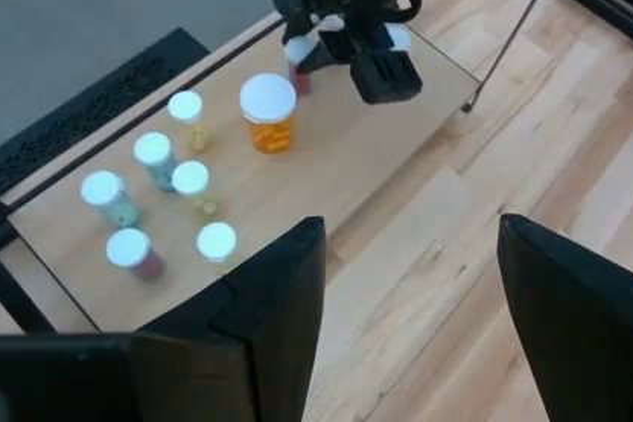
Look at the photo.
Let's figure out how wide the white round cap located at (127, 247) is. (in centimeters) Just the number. 2.8
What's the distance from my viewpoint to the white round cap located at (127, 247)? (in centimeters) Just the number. 33.6
